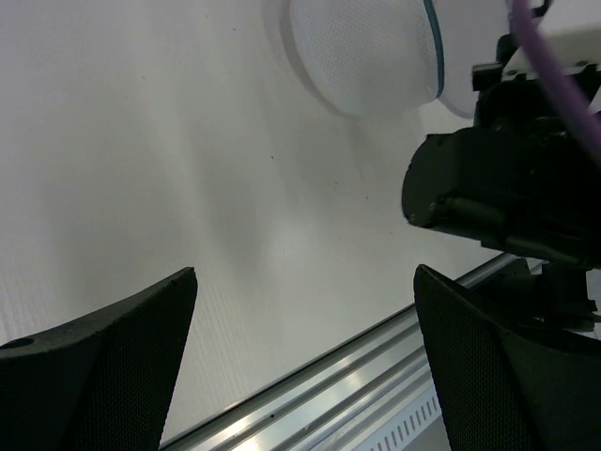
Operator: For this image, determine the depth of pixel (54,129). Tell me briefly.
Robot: About 27.2 cm from the camera.
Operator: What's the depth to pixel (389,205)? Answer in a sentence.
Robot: The camera is 46.3 cm from pixel (389,205).
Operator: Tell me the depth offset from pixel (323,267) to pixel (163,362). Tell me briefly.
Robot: About -27.8 cm.
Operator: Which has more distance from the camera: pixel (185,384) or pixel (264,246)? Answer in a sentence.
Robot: Pixel (264,246) is deeper.
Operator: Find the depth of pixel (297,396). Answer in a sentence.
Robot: Pixel (297,396) sits about 35.2 cm away.
